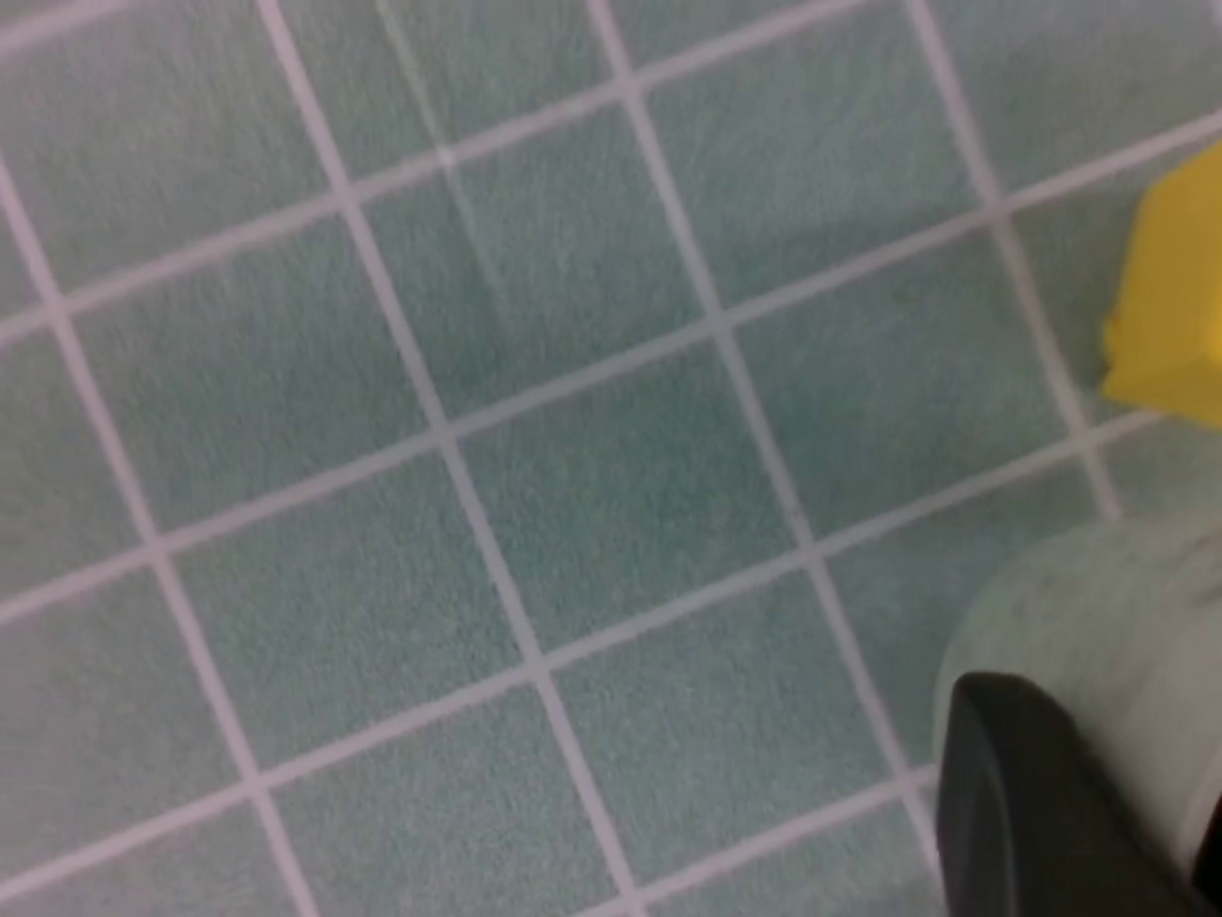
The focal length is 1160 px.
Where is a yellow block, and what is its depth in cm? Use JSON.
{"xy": [1175, 316], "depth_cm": 18.3}
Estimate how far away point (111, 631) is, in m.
0.20
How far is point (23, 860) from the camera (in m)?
0.20
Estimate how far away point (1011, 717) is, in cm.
10.3
